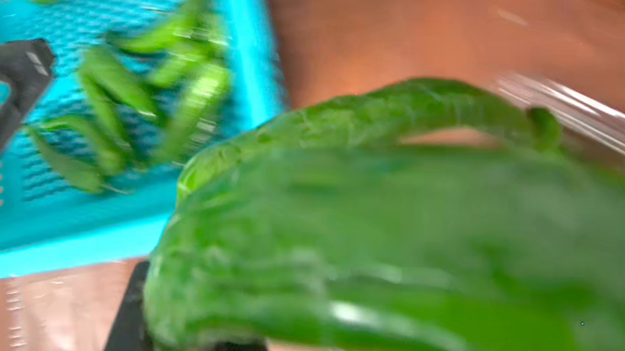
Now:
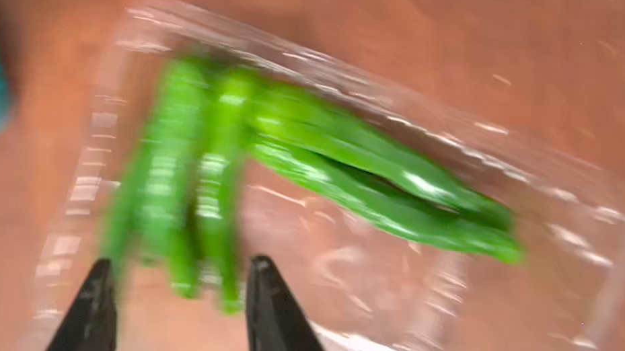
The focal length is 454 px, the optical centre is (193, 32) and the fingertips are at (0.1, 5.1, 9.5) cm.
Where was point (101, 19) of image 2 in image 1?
[403, 69]
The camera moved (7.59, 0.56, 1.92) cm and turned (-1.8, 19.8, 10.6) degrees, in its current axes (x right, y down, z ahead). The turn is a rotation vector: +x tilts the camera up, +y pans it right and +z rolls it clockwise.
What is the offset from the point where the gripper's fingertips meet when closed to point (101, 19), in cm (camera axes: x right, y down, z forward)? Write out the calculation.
In image 1: (403, 69)
Lens distortion: small
With the camera's turn undone = (403, 69) rotated by (1.8, -19.8, -10.6) degrees = (235, 30)
Disparity in x = 235 − 101 = 134 px
Pixels from centre = 235 − 193 = 42 px
Depth = (focal length × move right − pixels from centre × move ahead) ÷ disparity = (454 × 7.59 − 42 × 1.92) ÷ 134 = (3445.86 − 80.64) ÷ 134 = 3365.22 ÷ 134 = 25.1 cm
Right of the camera = (x − centre x) × depth ÷ focal length = (101 − 193) × 25.1 ÷ 454 = -5.1 cm
Down from the camera = (y − centre y) × depth ÷ focal length = (19 − 32) × 25.1 ÷ 454 = -0.7 cm
Offset = (right, down, depth) − fingertips = (-5.1, -0.7, 25.1) − (0.1, 5.1, 9.5) = (-5.2, -5.8, 15.6) cm
If I closed now, would that point be between the fingertips? no
